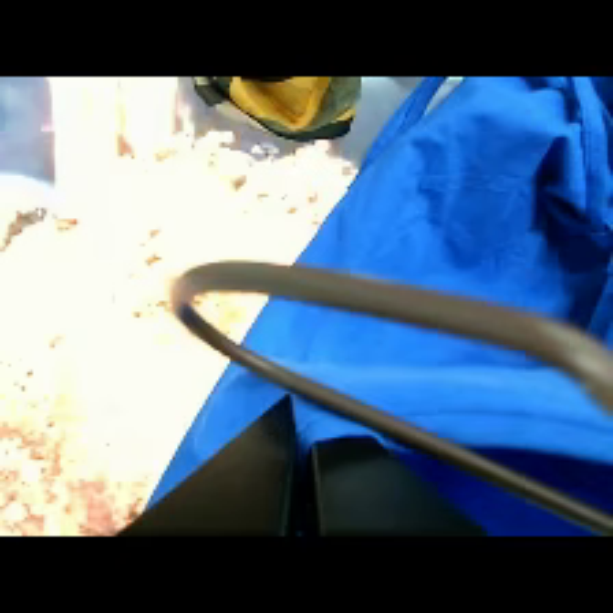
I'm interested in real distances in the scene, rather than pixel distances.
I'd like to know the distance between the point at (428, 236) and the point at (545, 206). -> 2.4 in
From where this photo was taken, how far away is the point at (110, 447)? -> 13.2 in
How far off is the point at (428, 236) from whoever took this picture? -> 12.6 in
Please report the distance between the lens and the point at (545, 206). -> 12.8 in
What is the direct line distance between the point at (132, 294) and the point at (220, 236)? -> 2.1 in
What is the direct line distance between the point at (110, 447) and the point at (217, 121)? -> 6.8 in
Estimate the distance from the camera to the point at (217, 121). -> 13.0 in
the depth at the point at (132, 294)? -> 13.0 in
